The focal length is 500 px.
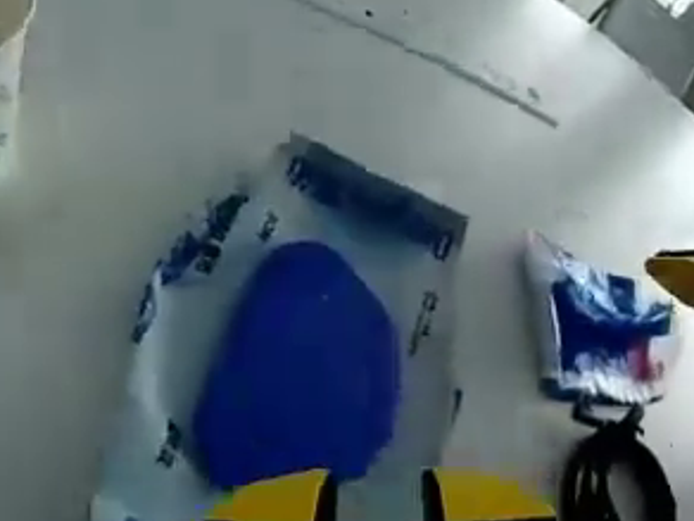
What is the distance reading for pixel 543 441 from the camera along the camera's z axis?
9.11 inches

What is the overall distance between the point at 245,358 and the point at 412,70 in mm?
286

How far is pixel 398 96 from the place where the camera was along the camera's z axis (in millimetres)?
342

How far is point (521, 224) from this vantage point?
0.33 m

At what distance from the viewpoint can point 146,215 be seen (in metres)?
0.20

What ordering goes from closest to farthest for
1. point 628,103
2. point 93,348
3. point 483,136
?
point 93,348 < point 483,136 < point 628,103

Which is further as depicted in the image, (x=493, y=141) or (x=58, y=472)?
(x=493, y=141)

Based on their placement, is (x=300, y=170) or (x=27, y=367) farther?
(x=300, y=170)

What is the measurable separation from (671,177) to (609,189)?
0.878 feet

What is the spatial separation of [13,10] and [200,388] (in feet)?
0.47

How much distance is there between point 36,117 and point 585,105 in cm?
58.7

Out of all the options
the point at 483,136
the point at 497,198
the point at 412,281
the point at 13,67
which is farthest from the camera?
the point at 483,136

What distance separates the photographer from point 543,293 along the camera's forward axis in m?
0.26

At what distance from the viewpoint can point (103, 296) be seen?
0.17 m

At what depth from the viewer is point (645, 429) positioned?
0.906ft

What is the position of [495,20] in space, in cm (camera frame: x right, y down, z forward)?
(18.6, -30.7, 56.9)

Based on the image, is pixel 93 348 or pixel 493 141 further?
pixel 493 141

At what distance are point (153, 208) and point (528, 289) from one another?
8.50 inches

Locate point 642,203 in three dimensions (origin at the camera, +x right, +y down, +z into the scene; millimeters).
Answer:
(322, -62, 479)

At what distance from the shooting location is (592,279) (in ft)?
1.08

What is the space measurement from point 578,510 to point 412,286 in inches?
5.59

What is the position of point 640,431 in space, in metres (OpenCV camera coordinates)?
(0.187, 0.112, 0.271)

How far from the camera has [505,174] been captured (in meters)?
0.35
